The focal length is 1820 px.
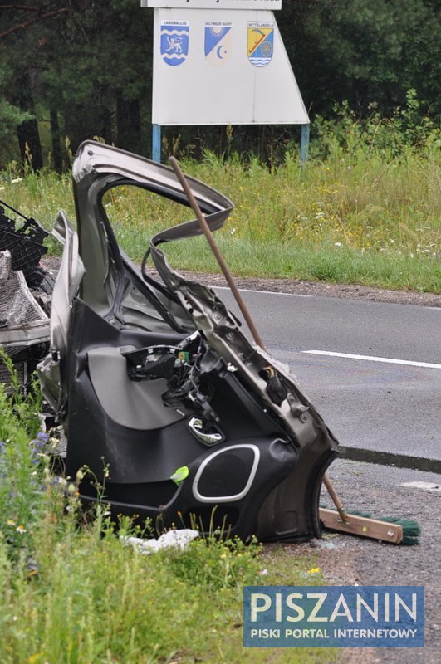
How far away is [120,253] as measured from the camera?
9046 mm

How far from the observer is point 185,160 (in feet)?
112

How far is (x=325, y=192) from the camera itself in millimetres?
27819

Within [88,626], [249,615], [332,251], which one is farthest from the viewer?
[332,251]

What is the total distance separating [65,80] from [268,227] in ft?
60.7

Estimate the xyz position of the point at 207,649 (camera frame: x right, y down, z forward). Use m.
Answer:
(-0.05, 1.10, 6.29)

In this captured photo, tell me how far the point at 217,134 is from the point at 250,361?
1442 inches

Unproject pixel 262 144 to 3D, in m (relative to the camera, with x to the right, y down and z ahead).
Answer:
(0.95, -4.28, 41.62)

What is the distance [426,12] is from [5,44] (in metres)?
10.4

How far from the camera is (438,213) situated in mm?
26459

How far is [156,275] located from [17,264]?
35.8ft

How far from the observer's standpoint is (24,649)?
18.1 feet

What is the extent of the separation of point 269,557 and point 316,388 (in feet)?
18.6

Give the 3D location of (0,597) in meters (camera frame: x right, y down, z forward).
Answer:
(-0.70, 0.85, 5.83)

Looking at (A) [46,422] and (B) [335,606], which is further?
(A) [46,422]

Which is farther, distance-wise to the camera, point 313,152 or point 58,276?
point 313,152

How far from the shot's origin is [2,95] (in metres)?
44.3

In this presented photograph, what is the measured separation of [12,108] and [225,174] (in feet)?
39.7

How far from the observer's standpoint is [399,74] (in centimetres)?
4342

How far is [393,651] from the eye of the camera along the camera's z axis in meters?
6.71

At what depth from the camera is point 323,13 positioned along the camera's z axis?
43285mm

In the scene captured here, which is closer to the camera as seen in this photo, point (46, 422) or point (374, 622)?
point (374, 622)

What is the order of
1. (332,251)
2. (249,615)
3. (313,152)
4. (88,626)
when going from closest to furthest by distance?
(88,626)
(249,615)
(332,251)
(313,152)
